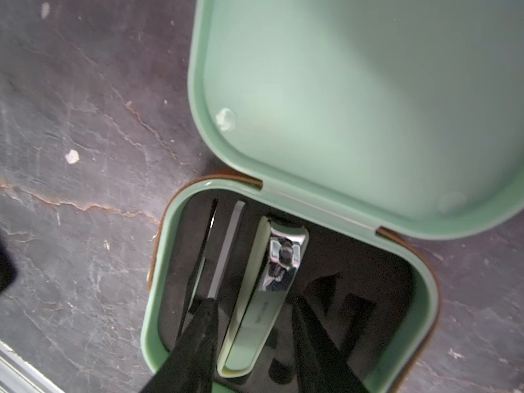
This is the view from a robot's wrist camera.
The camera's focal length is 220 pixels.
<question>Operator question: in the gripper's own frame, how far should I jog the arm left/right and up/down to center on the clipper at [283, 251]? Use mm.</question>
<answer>right: 10; up: 26</answer>
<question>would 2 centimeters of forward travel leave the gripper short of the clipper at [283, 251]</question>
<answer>No</answer>
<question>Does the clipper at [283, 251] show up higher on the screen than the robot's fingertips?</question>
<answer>Yes</answer>
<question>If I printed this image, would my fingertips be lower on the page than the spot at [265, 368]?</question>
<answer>No</answer>
